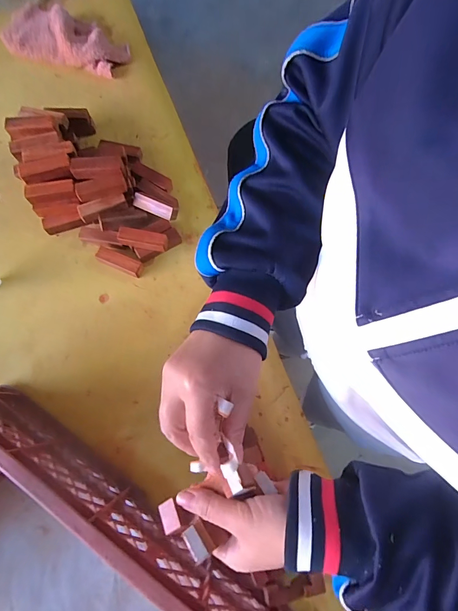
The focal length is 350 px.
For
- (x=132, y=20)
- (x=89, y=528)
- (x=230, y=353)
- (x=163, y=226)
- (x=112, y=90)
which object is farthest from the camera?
(x=132, y=20)

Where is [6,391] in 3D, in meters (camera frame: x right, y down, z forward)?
(-0.322, 0.124, 0.505)

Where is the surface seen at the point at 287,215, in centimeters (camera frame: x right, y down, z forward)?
(4.7, -7.2, 28.3)

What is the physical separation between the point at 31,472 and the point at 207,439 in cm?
21.5

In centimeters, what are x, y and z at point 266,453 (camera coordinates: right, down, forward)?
(5.4, 21.6, 50.6)

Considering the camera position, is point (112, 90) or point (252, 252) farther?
point (112, 90)

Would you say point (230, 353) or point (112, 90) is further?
point (112, 90)

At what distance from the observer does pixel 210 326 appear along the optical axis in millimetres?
266

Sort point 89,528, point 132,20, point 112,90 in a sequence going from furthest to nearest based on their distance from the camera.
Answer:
point 132,20
point 112,90
point 89,528

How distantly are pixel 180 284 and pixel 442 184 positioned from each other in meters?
0.449

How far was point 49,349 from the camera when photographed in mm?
545

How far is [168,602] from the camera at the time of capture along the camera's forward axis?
0.308 metres

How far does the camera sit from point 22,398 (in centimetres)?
50.8

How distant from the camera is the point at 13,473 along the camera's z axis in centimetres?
33.5

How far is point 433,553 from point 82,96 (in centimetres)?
83.6

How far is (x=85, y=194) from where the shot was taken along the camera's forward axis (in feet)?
1.841

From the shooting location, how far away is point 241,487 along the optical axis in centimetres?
26.1

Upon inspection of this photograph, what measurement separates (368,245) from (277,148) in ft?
0.415

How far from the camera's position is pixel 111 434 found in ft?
1.691

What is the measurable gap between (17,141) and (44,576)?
62.1 cm

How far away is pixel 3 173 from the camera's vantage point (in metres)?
0.634

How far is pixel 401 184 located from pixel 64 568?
57.4 cm

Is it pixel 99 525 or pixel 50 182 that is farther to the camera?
pixel 50 182
